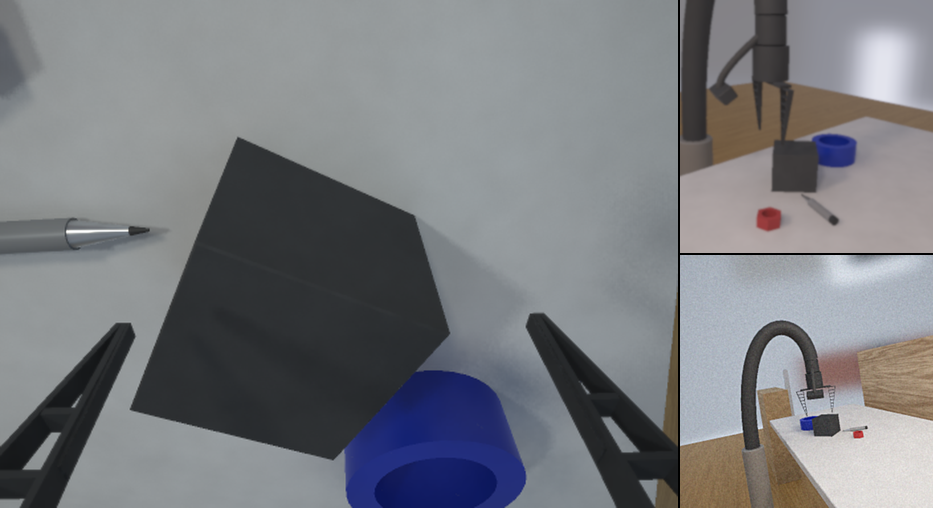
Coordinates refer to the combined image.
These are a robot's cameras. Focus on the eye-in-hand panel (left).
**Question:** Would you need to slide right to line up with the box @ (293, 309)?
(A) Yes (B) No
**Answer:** (B)

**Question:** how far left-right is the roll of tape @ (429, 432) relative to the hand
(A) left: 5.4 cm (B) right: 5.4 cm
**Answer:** (B)

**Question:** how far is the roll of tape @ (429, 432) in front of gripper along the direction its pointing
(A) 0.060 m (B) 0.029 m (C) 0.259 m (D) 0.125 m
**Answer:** (A)

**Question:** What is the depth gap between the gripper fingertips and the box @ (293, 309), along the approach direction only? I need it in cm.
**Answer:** 2.1 cm.

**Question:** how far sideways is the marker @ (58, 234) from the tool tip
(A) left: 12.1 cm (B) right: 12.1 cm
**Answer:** (A)

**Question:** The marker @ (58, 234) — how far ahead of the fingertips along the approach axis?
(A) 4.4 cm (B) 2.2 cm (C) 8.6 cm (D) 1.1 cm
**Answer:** (C)

